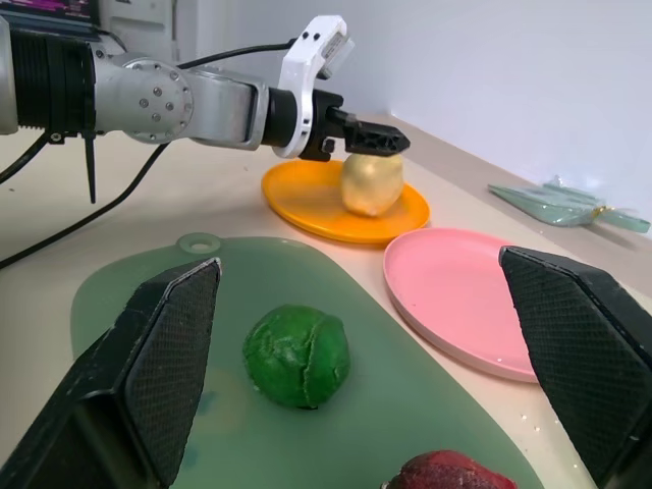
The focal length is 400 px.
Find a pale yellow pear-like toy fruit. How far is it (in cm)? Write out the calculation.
Pixel: (372, 183)
Edges: (340, 185), (403, 185)
Apparent size = 403 - 340 = 63 px
Real size ≈ 7.1 cm
Depth = focal length × real size / apparent size = 400 × 7.1 / 63 = 45.1 cm
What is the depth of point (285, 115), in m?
0.335
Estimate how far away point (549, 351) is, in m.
0.081
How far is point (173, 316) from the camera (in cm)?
7.2
